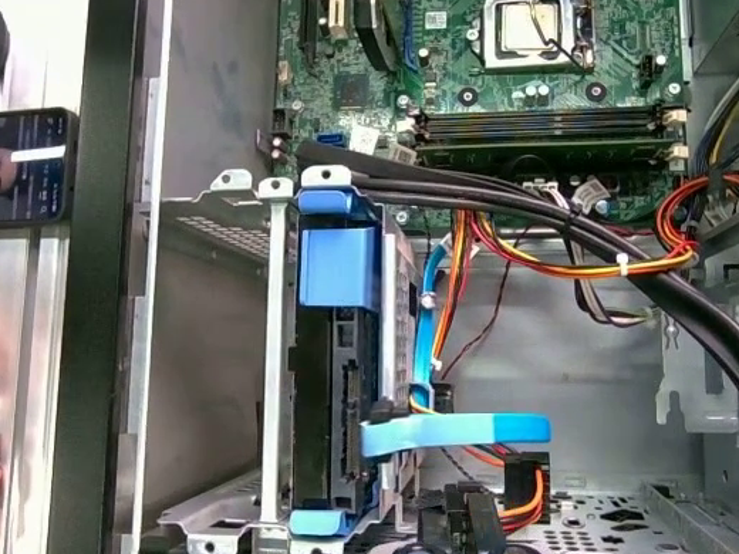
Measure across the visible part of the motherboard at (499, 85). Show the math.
Physical size ≈ 24.1 cm
Opposite edges: (277, 85), (682, 85)
Size in pixels = 682 − 277 = 405 px
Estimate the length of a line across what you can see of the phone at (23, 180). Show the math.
Physical size ≈ 7.8 cm
Opposite edges: (23, 111), (23, 225)
Size in pixels = 225 − 111 = 114 px
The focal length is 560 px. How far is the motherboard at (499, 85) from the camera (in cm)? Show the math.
Depth = focal length × physical size / size in pixels = 560 × 24.1 / 405 = 33.3 cm
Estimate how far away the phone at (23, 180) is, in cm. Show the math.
Depth = focal length × physical size / size in pixels = 560 × 7.8 / 114 = 38.3 cm
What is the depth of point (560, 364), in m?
0.327
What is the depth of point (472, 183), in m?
0.264
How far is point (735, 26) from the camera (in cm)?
28.2
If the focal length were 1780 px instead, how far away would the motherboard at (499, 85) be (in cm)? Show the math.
Depth = focal length × physical size / size in pixels = 1780 × 24.1 / 405 = 105.9 cm
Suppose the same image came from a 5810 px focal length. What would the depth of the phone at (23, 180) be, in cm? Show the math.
Depth = focal length × physical size / size in pixels = 5810 × 7.8 / 114 = 397.5 cm
